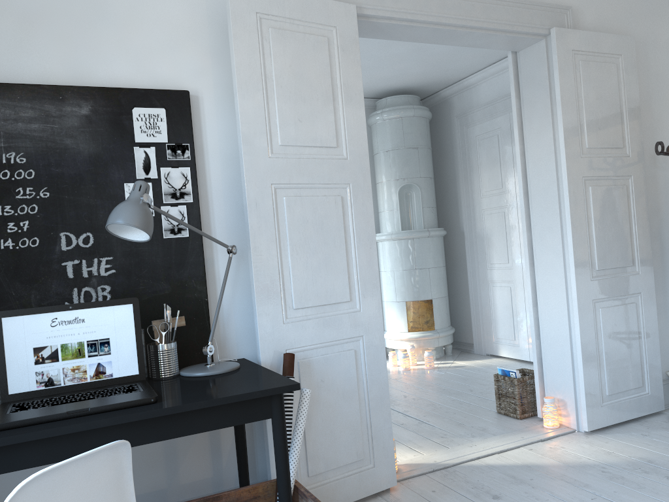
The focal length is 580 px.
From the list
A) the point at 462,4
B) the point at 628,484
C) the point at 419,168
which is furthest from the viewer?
the point at 419,168

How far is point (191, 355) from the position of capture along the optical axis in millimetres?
2427

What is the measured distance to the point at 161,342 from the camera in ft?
7.27

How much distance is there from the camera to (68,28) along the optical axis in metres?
2.32

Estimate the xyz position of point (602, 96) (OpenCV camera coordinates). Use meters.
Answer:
(1.59, -0.98, 3.45)

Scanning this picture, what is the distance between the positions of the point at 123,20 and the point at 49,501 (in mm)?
1996

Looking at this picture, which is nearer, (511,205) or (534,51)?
(534,51)

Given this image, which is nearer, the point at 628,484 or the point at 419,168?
the point at 628,484

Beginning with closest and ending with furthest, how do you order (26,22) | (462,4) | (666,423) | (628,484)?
(26,22), (628,484), (462,4), (666,423)

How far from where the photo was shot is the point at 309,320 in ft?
8.43

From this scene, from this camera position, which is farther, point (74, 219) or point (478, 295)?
point (478, 295)

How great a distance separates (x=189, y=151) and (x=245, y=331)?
0.82 m

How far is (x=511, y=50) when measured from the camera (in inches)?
140

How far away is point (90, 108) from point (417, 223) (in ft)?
13.5

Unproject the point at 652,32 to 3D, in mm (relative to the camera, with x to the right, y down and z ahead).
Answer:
(2080, -1497, 3784)

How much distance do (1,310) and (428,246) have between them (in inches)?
170

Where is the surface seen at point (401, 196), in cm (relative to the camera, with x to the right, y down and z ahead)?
(69, -67, 597)

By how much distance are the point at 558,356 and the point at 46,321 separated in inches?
111

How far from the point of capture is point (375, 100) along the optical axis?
6.27 m

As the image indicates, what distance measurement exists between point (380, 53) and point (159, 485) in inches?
149

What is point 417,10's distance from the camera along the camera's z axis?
2.97m

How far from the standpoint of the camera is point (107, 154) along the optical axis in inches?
91.1

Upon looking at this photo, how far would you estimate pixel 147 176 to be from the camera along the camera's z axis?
7.79 feet
